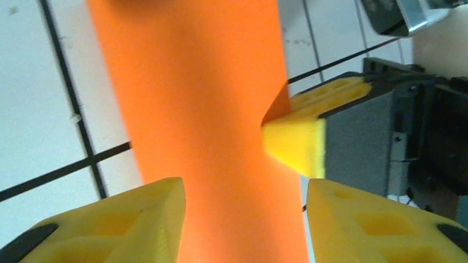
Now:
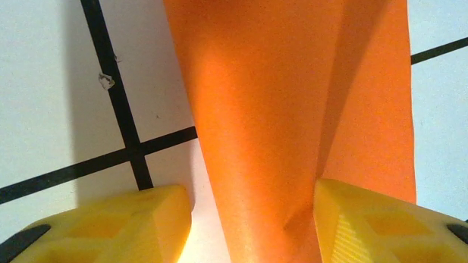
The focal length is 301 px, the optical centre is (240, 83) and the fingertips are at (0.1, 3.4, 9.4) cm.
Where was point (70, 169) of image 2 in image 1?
[50, 174]
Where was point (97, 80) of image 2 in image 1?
[70, 118]
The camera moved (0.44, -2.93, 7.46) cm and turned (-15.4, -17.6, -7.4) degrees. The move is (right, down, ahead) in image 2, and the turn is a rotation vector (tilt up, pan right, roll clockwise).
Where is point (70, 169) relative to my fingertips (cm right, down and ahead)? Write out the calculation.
Same point in image 1: (50, 174)
Lens distortion: small
Without the rotation = (50, 174) rotated by (15.4, 17.6, 7.4) degrees = (162, 69)
Shift in y = 69 - 169 = -100 px
Pixels from centre = 69 - 83 = -14 px
Depth = (focal length * move down - pixels from centre * move ahead) / shift = (301 * (-2.93) - (-14) * 7.46) / (-100) = (-881.93 - (-104.44)) / (-100) = -777.49 / (-100) = 7.8 cm
Right of the camera = (x - centre x) * depth / focal length = (70 - 240) * 7.8 / 301 = -4.4 cm
Down from the camera = (y - centre y) * depth / focal length = (169 - 83) * 7.8 / 301 = 2.2 cm
From the fingertips = (right, down, depth) - fingertips = (-4.4, 2.2, 7.8) - (0.1, 3.4, 9.4) = (-4.5, -1.2, -1.6) cm
Would closing now pinch that exact spot? maybe
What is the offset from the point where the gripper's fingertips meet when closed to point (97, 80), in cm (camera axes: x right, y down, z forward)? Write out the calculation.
Same point in image 1: (70, 118)
Lens distortion: small
Without the rotation = (70, 118) rotated by (15.4, 17.6, 7.4) degrees = (178, 22)
Shift in x = 178 - 97 = 81 px
Pixels from centre = 178 - 240 = -62 px
Depth = (focal length * move right - pixels from centre * move ahead) / shift = (301 * 0.44 - (-62) * 7.46) / 81 = (132.44 - (-462.52)) / 81 = 594.96 / 81 = 7.3 cm
Right of the camera = (x - centre x) * depth / focal length = (97 - 240) * 7.3 / 301 = -3.5 cm
Down from the camera = (y - centre y) * depth / focal length = (80 - 83) * 7.3 / 301 = -0.1 cm
From the fingertips = (right, down, depth) - fingertips = (-3.5, -0.1, 7.3) - (0.1, 3.4, 9.4) = (-3.6, -3.5, -2.1) cm
Would closing now pinch that exact spot? no
